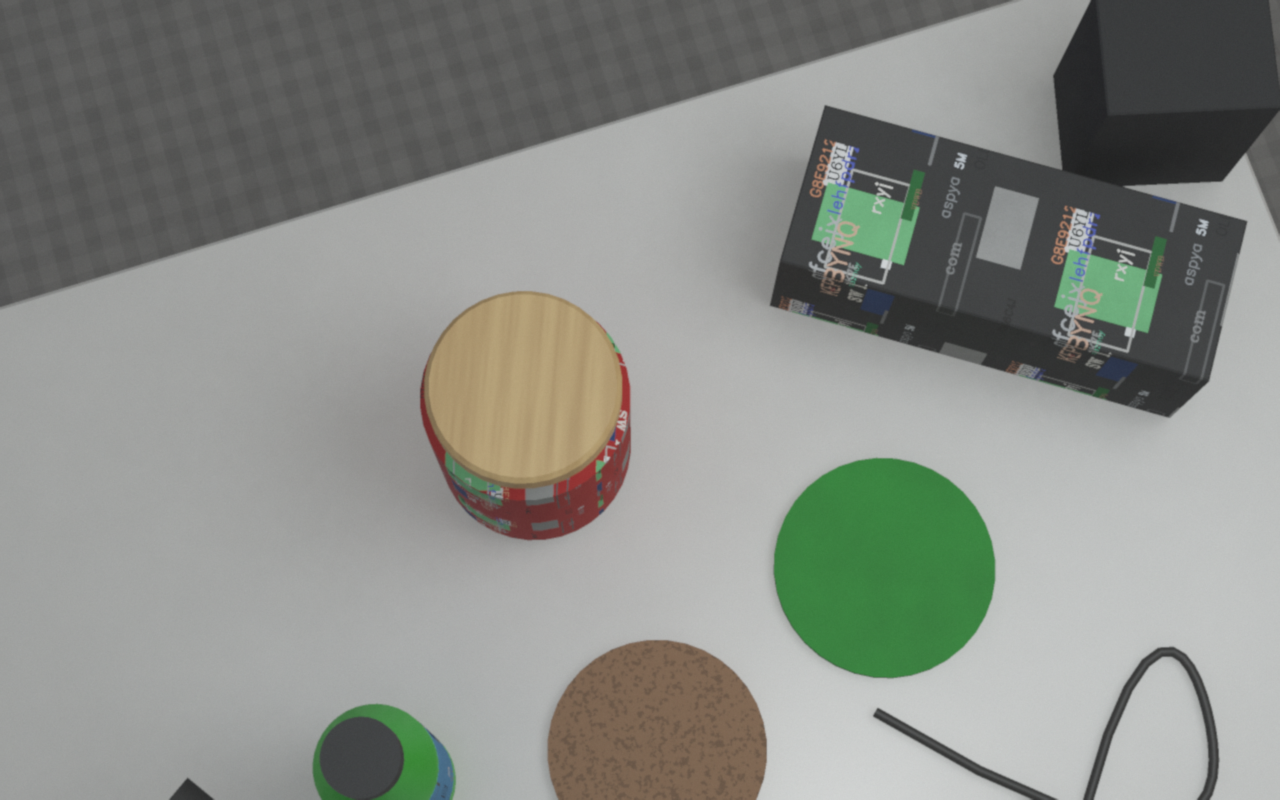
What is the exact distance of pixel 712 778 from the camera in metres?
0.966

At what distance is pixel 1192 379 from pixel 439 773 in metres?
0.353

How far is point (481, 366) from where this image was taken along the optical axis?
0.884m

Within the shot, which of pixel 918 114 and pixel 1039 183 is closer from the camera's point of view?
pixel 1039 183

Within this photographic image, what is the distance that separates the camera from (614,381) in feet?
2.896

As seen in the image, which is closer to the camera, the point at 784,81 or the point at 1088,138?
the point at 1088,138

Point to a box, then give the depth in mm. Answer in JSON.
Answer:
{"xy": [1008, 263], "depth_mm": 947}

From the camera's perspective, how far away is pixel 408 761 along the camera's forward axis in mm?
846

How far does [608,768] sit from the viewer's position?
3.170ft

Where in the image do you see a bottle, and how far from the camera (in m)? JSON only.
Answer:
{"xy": [381, 758], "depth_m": 0.824}

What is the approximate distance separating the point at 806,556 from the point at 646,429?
0.092 m

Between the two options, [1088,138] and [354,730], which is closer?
[354,730]

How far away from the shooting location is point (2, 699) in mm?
976

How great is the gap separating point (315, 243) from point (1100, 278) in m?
0.353

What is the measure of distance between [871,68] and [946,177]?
0.109m

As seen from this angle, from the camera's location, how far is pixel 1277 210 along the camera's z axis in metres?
1.911

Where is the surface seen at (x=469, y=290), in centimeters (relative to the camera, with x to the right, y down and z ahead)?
(-7.8, -5.0, 101.9)

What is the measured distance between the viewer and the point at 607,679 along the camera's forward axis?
0.975m

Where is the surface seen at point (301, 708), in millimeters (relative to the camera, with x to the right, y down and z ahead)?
(-148, 135, 976)
